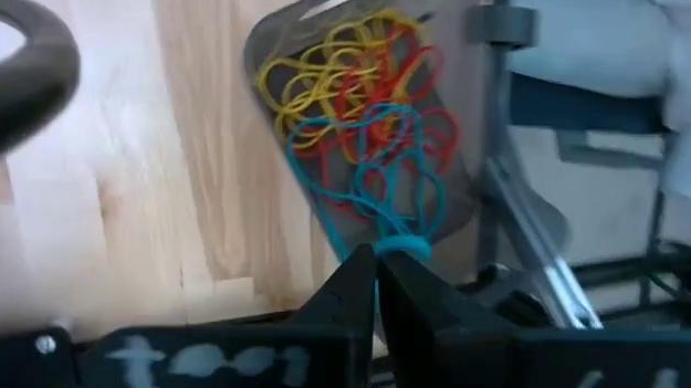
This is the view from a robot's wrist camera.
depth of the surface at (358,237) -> 10.7in.
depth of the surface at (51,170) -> 8.3in.
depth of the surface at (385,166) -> 10.5in.
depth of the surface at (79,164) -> 8.5in.
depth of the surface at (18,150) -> 8.1in.
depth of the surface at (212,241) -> 9.6in.
